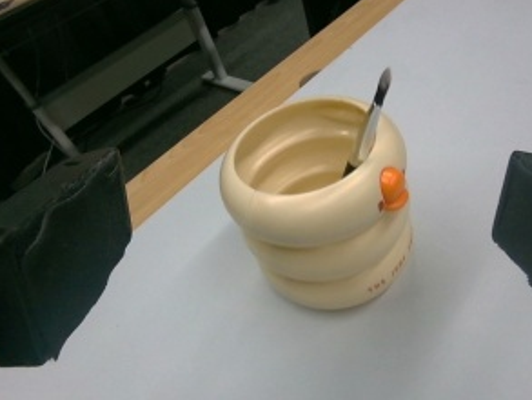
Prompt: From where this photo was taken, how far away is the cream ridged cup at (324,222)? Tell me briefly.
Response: It's about 18.6 cm away.

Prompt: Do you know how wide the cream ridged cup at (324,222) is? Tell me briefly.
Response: Close to 9.0 cm.

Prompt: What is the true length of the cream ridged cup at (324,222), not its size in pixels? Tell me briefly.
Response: Around 12.7 cm, longest side.

